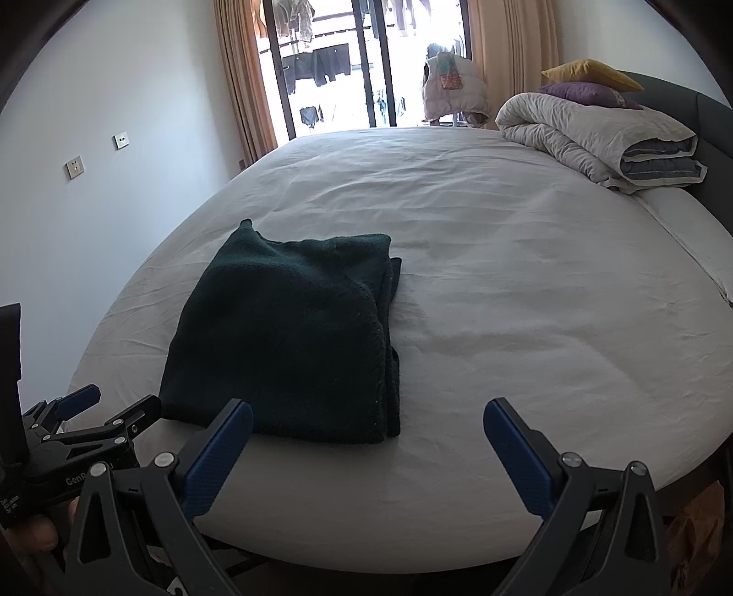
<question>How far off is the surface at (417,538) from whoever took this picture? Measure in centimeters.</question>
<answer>15.5</answer>
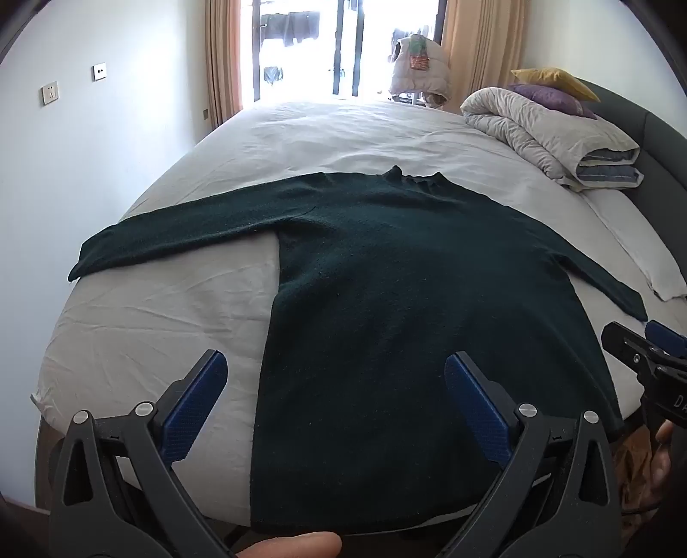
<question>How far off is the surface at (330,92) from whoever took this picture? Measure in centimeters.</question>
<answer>212.5</answer>
